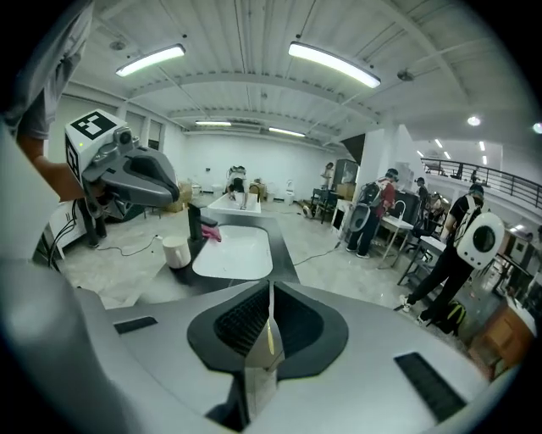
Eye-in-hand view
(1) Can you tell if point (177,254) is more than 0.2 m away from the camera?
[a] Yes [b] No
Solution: [a] Yes
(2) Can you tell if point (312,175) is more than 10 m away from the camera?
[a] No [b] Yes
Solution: [a] No
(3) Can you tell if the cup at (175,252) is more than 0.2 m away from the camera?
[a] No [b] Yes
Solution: [b] Yes
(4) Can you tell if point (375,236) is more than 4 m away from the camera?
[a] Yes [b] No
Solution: [b] No
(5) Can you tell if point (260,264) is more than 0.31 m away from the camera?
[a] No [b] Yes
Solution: [b] Yes
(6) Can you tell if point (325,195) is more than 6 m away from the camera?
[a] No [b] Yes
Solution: [a] No
